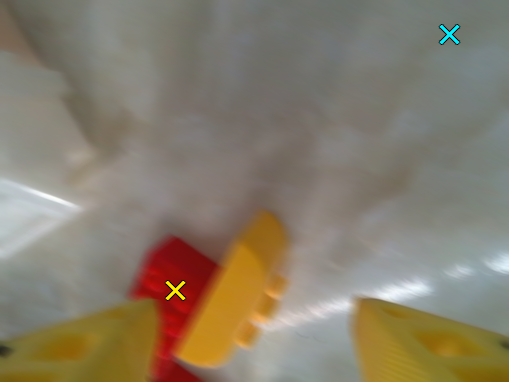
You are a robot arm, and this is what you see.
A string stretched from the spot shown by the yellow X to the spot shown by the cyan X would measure 13.6 cm.
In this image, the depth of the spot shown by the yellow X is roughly 13.2 cm.
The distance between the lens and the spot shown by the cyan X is 9.7 cm.
